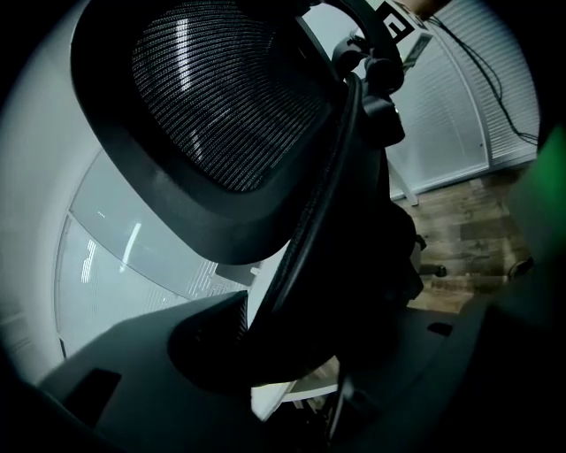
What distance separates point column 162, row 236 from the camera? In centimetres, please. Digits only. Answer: 66.5
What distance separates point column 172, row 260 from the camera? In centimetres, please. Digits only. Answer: 67.6
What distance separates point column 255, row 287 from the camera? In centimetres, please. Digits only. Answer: 80.1
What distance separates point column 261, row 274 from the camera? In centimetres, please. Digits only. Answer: 82.2
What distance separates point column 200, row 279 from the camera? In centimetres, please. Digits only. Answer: 72.7
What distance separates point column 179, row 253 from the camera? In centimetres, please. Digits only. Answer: 69.8
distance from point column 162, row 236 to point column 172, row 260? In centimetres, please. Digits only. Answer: 16.5
